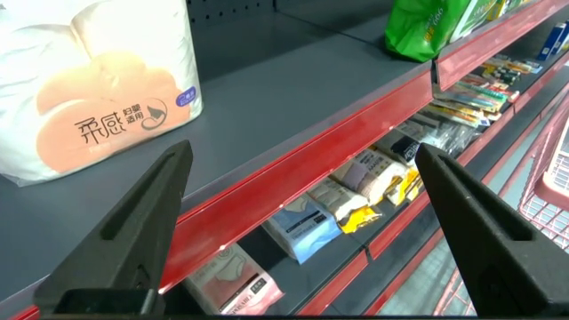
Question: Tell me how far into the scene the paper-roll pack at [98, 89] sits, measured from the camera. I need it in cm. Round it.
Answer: 20 centimeters

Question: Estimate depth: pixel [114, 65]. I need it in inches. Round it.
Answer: 8 inches

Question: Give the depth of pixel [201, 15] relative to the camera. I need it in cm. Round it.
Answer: 45 centimeters

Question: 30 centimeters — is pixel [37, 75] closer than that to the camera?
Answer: yes

